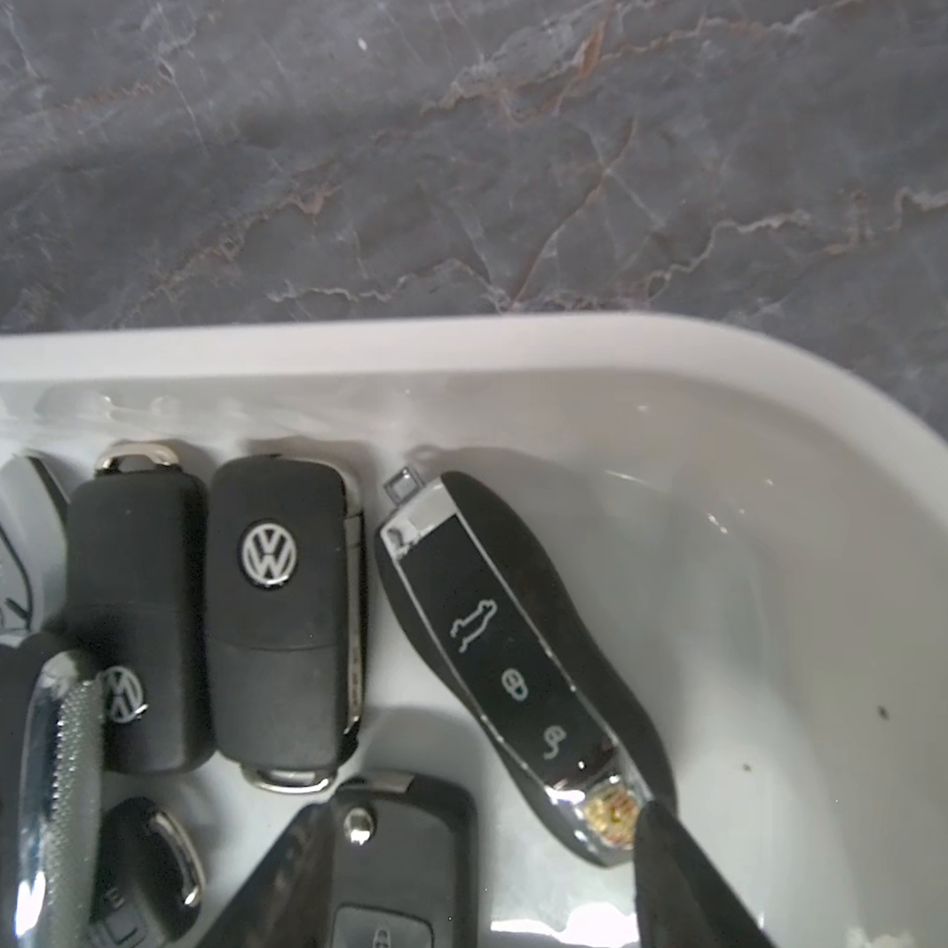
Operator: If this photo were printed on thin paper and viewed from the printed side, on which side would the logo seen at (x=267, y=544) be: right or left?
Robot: left
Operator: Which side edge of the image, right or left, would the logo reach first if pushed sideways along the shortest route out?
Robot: left
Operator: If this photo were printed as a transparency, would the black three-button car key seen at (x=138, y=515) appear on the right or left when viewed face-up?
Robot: left
